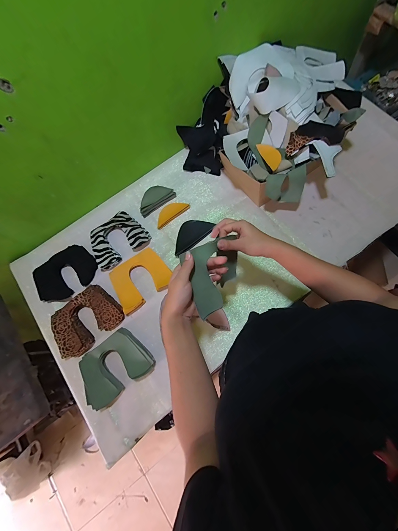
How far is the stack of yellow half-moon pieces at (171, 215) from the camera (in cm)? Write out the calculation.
Edges: (157, 227), (189, 204)
Physical size: about 11.7 cm
Apparent size = sqrt((189 - 157)^2 + (227 - 204)^2) = 39 px
Focal length: about 230 px
Depth = focal length * physical size / apparent size = 230 * 11.7 / 39 = 69.0 cm
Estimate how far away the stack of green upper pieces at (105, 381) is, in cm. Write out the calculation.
Edges: (87, 404), (149, 351)
Physical size: about 19.7 cm
Apparent size = sqrt((149 - 87)^2 + (404 - 351)^2) = 82 px
Depth = focal length * physical size / apparent size = 230 * 19.7 / 82 = 55.3 cm
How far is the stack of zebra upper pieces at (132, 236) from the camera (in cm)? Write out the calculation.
Edges: (97, 265), (148, 232)
Physical size: about 17.4 cm
Apparent size = sqrt((148 - 97)^2 + (265 - 232)^2) = 61 px
Depth = focal length * physical size / apparent size = 230 * 17.4 / 61 = 65.6 cm
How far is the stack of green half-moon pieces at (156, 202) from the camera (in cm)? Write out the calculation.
Edges: (140, 212), (173, 189)
Physical size: about 12.1 cm
Apparent size = sqrt((173 - 140)^2 + (212 - 189)^2) = 40 px
Depth = focal length * physical size / apparent size = 230 * 12.1 / 40 = 69.6 cm
